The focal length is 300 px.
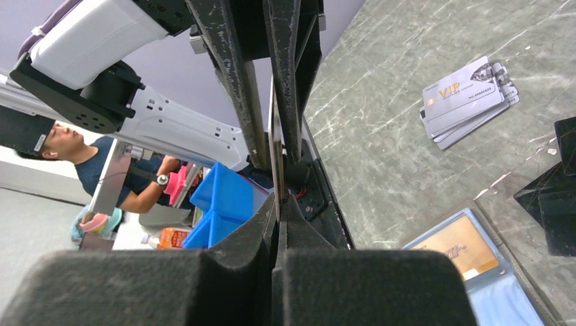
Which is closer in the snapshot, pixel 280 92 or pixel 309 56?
pixel 280 92

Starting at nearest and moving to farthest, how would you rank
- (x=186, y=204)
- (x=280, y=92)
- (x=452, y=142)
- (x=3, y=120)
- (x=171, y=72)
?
(x=280, y=92)
(x=452, y=142)
(x=171, y=72)
(x=3, y=120)
(x=186, y=204)

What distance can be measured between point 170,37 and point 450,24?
0.560 m

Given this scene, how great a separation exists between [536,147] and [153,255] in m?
0.361

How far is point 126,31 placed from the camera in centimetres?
26.9

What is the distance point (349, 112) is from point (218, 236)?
15.20 inches

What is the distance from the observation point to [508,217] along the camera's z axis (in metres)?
0.288

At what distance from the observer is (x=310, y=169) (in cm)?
58.7

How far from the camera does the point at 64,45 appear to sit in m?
0.293

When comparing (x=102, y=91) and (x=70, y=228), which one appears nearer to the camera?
(x=102, y=91)

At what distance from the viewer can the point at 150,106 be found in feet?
1.374

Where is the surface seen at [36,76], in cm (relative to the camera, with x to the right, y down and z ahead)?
(-28.4, -9.4, 32.2)

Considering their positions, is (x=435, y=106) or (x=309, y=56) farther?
(x=435, y=106)

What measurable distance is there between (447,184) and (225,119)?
24.21 inches

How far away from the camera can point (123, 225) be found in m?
2.673

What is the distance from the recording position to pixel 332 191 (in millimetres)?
535

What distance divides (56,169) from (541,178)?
11.069 feet

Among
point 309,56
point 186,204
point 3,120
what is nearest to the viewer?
point 309,56

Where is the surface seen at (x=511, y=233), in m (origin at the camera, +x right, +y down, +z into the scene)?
(0.210, 0.070, 0.281)

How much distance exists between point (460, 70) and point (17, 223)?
11.525 ft

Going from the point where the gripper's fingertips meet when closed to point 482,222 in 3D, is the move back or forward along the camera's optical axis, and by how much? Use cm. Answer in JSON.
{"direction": "forward", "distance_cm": 15.6}

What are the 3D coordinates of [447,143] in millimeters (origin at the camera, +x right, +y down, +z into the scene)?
(193, -22, 366)

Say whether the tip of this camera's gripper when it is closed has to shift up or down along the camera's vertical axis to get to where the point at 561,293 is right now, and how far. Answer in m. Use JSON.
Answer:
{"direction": "down", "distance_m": 0.090}

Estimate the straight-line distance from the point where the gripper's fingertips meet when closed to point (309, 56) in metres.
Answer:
0.081

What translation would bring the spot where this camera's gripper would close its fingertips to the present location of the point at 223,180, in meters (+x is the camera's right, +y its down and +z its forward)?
(-0.169, 0.030, 0.592)

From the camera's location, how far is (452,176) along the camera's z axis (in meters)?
0.351

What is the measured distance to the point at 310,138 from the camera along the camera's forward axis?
2.139ft
